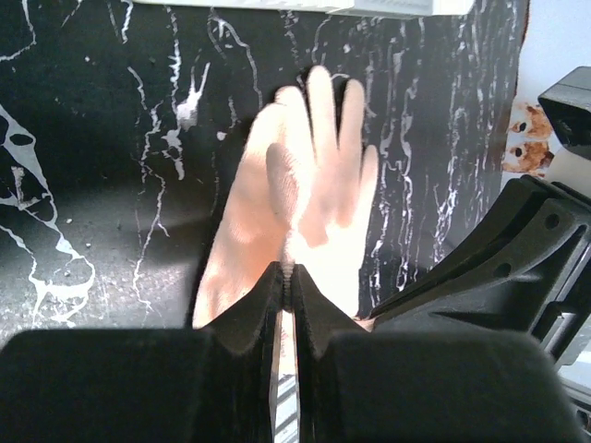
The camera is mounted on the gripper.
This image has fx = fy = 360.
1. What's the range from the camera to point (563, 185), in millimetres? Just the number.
202
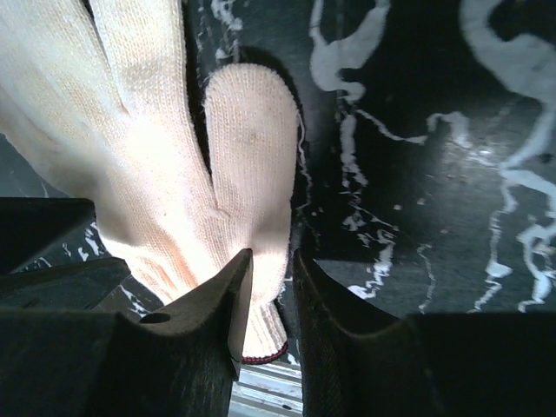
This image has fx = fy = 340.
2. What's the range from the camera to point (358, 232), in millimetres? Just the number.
133
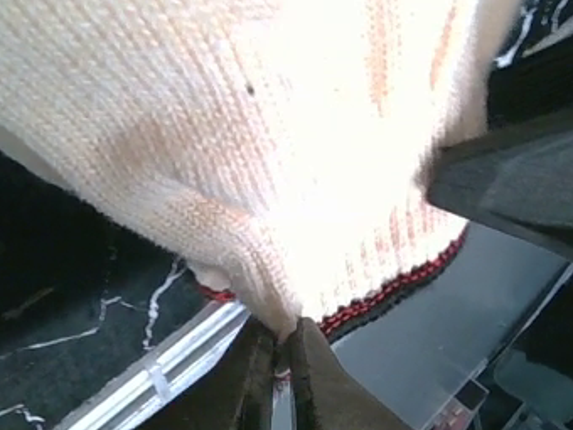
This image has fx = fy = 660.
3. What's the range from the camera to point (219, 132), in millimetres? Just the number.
103
